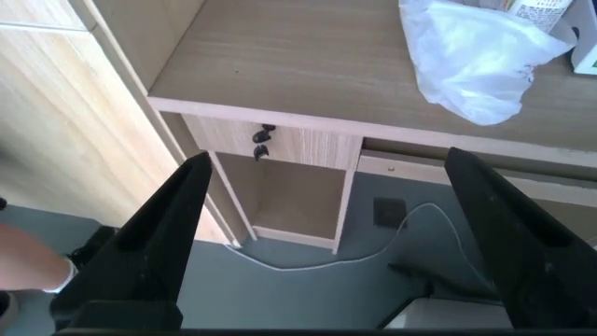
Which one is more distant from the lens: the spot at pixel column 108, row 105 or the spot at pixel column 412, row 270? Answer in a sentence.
The spot at pixel column 412, row 270 is farther.
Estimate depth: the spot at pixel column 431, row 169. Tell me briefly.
Looks like 513 millimeters.
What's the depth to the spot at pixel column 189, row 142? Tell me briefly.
Estimated at 589 millimeters.
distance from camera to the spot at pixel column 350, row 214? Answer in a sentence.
The spot at pixel column 350, row 214 sits about 1134 millimeters away.
